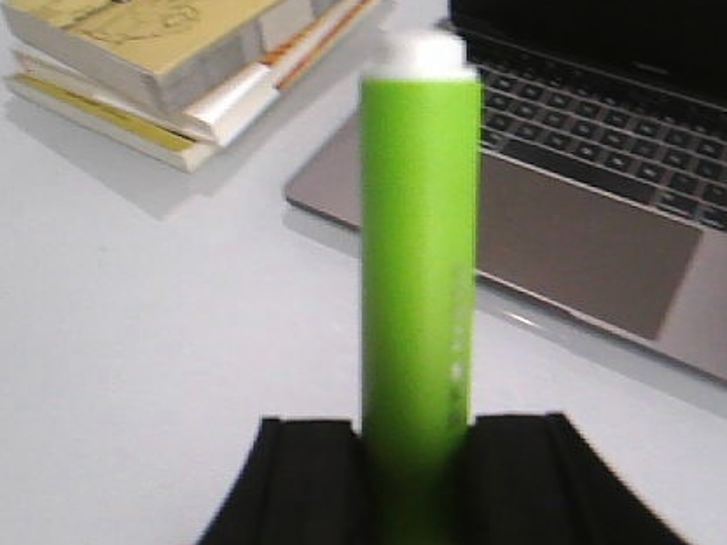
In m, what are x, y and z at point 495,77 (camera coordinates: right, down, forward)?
(0.086, -0.127, 0.556)

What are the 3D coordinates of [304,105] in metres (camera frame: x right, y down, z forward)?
(-0.038, -0.108, 0.559)

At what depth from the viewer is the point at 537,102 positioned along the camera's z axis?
53.9 cm

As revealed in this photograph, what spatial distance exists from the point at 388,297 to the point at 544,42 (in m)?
0.516

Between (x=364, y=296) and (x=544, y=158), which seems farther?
(x=544, y=158)

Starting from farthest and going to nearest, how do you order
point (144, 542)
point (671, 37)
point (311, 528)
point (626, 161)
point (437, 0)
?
point (437, 0), point (671, 37), point (626, 161), point (144, 542), point (311, 528)

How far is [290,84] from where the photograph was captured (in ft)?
1.881

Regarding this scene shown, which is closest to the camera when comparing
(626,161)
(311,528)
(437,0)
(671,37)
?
(311,528)

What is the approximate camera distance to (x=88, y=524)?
377 millimetres

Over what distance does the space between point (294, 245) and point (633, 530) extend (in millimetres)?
399

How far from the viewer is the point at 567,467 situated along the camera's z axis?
0.099 meters

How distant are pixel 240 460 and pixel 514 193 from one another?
213mm

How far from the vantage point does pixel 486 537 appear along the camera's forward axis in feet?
0.299

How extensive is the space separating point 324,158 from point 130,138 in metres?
0.121

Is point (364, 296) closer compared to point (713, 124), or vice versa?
point (364, 296)

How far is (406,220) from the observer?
0.321 ft

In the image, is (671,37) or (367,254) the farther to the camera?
(671,37)

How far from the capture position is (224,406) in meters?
0.413

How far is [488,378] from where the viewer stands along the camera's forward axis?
0.416m

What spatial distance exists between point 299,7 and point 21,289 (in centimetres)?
23.4

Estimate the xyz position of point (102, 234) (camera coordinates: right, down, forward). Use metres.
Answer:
(-0.146, -0.021, 0.491)

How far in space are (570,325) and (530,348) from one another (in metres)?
0.025

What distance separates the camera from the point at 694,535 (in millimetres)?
359
